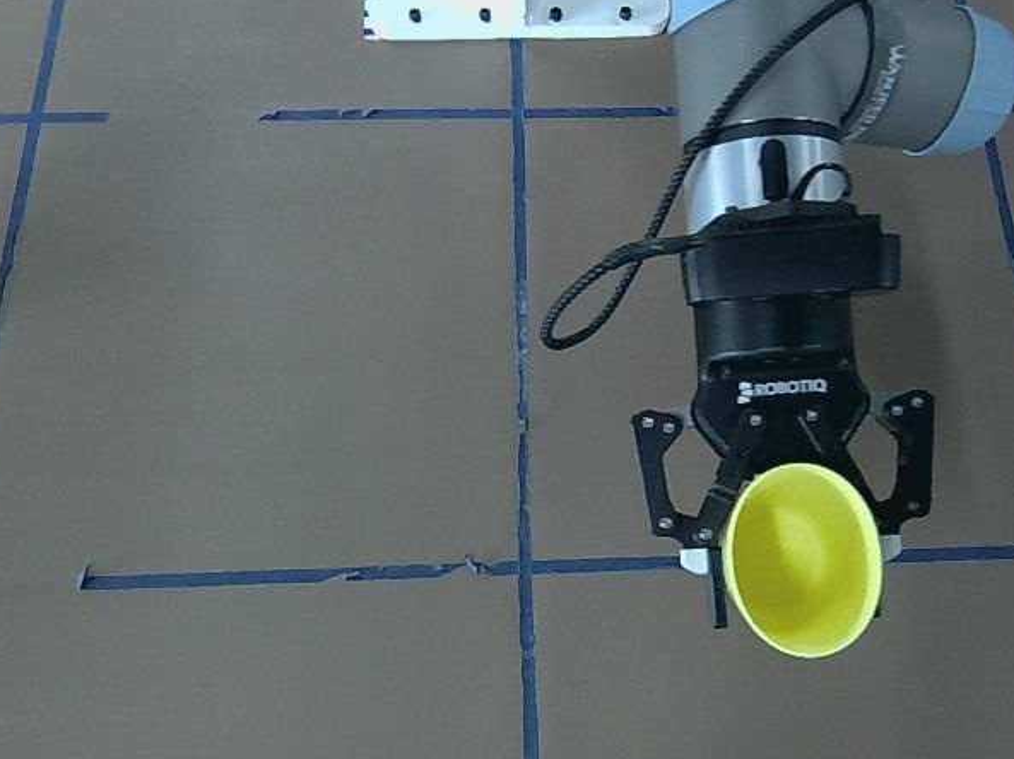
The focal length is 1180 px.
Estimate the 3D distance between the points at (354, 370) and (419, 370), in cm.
5.0
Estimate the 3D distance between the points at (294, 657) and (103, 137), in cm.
47.0
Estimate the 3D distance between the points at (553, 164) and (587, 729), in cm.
45.9
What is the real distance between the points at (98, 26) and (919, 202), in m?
0.714
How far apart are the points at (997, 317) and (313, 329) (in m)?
0.535
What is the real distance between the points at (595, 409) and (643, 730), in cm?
23.5
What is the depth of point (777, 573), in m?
0.524
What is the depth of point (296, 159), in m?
0.968
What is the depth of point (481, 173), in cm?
97.1
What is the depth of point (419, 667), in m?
0.804
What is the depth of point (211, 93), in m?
0.993
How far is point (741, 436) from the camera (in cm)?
54.5
